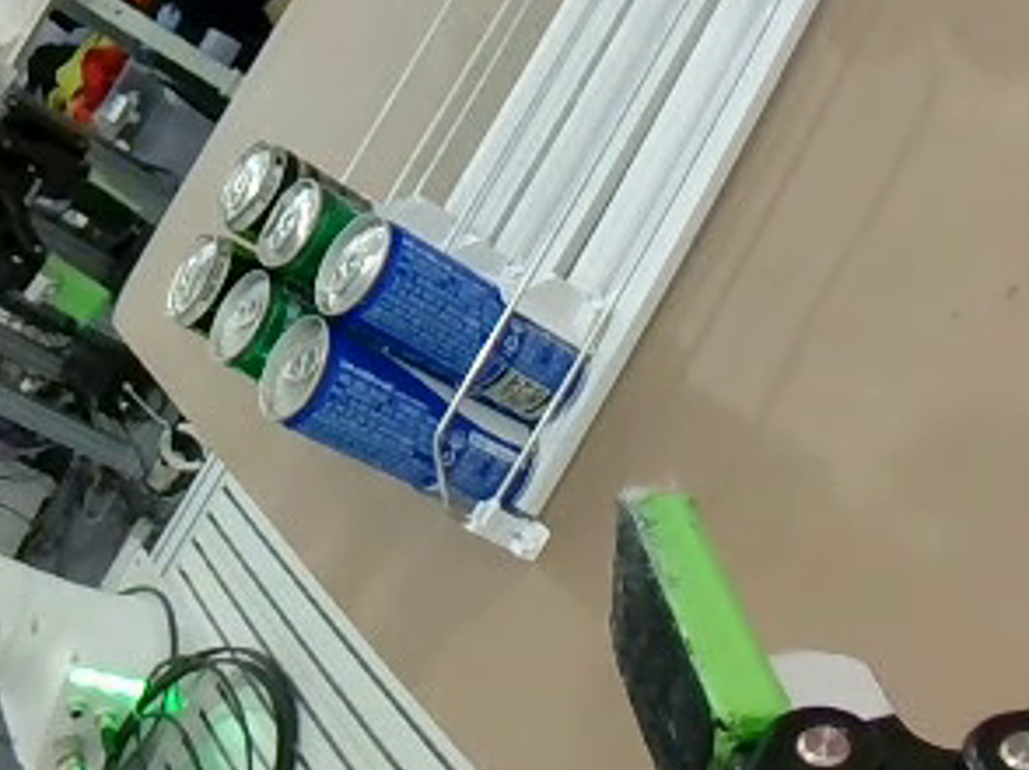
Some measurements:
Tell me how long the blue can at (x=404, y=292) is, end to end.
Options: 0.222 m | 0.053 m | 0.085 m | 0.138 m
0.138 m
I want the one farther from the camera, the rack at (x=568, y=169) or the blue can at (x=404, y=292).
Options: the blue can | the rack
the rack
Tell me if the blue can at (x=404, y=292) would slide into a 0.02 m opening without touching the sides.
Options: No | Yes
No
